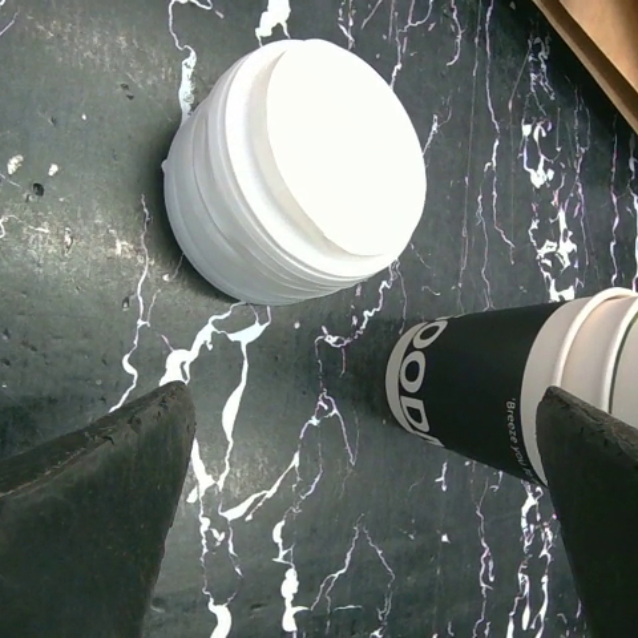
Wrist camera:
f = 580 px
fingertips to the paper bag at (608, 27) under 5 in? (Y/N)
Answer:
N
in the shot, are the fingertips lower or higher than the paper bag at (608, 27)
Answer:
lower
